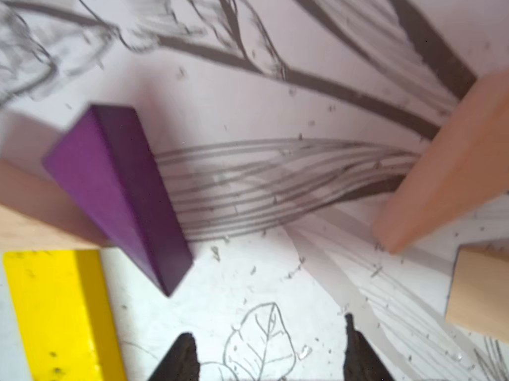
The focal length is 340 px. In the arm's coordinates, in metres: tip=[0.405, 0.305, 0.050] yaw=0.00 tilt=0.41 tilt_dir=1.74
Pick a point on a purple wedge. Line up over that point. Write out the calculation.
Purple wedge: at (121, 190)
Spot straight below the gripper: (279, 290)
Error right in the picture ~ -0.049 m
Error up in the picture ~ 0.041 m
Picture right, in the arm's axes = (cos(yaw), sin(yaw)) = (cos(0.00), sin(0.00)) = (1.000, 0.000)
Picture up, in the arm's axes = (-sin(yaw), cos(yaw)) = (0.000, 1.000)
Move = error right * picture right + error up * picture up = -0.049 * (1.000, 0.000) + 0.041 * (0.000, 1.000) = (-0.049, 0.041) m
Target = tip + move = (0.405, 0.305) + (-0.049, 0.041) = (0.356, 0.346) m
Distance to move = sqrt((-0.049)**2 + 0.041**2) = 0.064 m
Lined up before moving (within 0.02 m)? 0.064 >= 0.02, so no
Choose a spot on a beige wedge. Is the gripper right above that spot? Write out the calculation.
Beige wedge: at (3, 209)
Spot straight below the gripper: (279, 290)
Error right in the picture ~ -0.089 m
Error up in the picture ~ 0.035 m
Picture right, in the arm's axes = (cos(yaw), sin(yaw)) = (cos(0.00), sin(0.00)) = (1.000, 0.000)
Picture up, in the arm's axes = (-sin(yaw), cos(yaw)) = (0.000, 1.000)
Move = error right * picture right + error up * picture up = -0.089 * (1.000, 0.000) + 0.035 * (0.000, 1.000) = (-0.089, 0.035) m
Target = tip + move = (0.405, 0.305) + (-0.089, 0.035) = (0.316, 0.340) m
Distance to move = sqrt((-0.089)**2 + 0.035**2) = 0.096 m
Lined up (within 0.02 m)? 0.096 >= 0.02, so no
